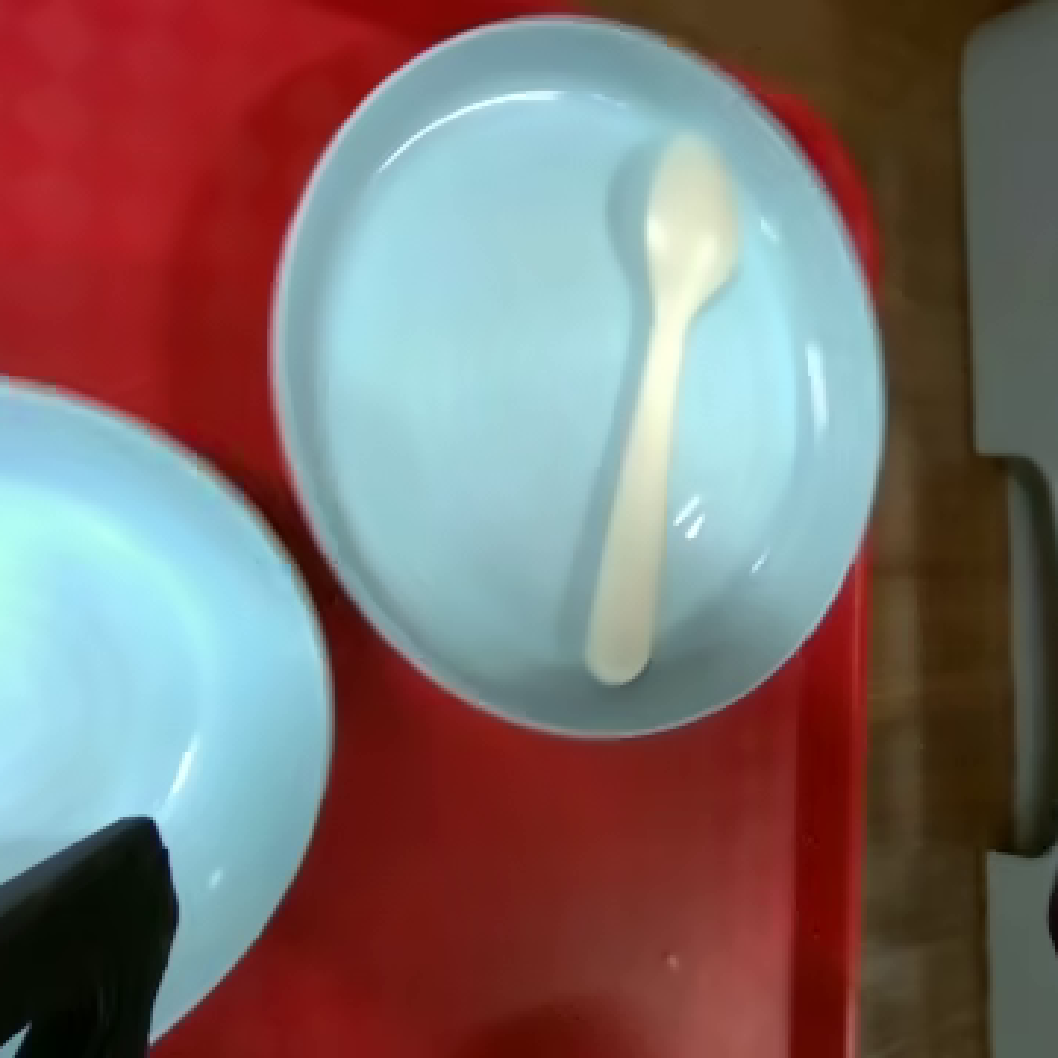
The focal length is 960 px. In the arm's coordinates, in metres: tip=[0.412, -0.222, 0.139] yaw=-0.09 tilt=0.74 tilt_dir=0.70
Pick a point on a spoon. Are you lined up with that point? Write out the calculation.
Spoon: pixel (689, 204)
Spot straight below the gripper: (335, 731)
Offset right in the image ≈ 0.109 m
Offset up in the image ≈ 0.136 m
Image right, in the arm's axes = (cos(yaw), sin(yaw)) = (cos(-0.09), sin(-0.09)) = (0.996, -0.090)
Image up, in the arm's axes = (-sin(yaw), cos(yaw)) = (0.090, 0.996)
Move = offset right × image right + offset up × image up = 0.109 × (0.996, -0.090) + 0.136 × (0.090, 0.996) = (0.121, 0.126) m
Goal = tip + move = (0.412, -0.222) + (0.121, 0.126) = (0.533, -0.096) m
Length of the move = √(0.121² + 0.126²) = 0.175 m
Lined up (within 0.02 m)? 0.175 ≥ 0.02, so no
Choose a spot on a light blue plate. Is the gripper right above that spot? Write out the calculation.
Light blue plate: pixel (459, 295)
Spot straight below the gripper: (335, 731)
Offset right in the image ≈ 0.041 m
Offset up in the image ≈ 0.100 m
Image right, in the arm's axes = (cos(yaw), sin(yaw)) = (cos(-0.09), sin(-0.09)) = (0.996, -0.090)
Image up, in the arm's axes = (-sin(yaw), cos(yaw)) = (0.090, 0.996)
Move = offset right × image right + offset up × image up = 0.041 × (0.996, -0.090) + 0.100 × (0.090, 0.996) = (0.050, 0.096) m
Goal = tip + move = (0.412, -0.222) + (0.050, 0.096) = (0.462, -0.126) m
Length of the move = √(0.050² + 0.096²) = 0.108 m
Lined up (within 0.02 m)? 0.108 ≥ 0.02, so no
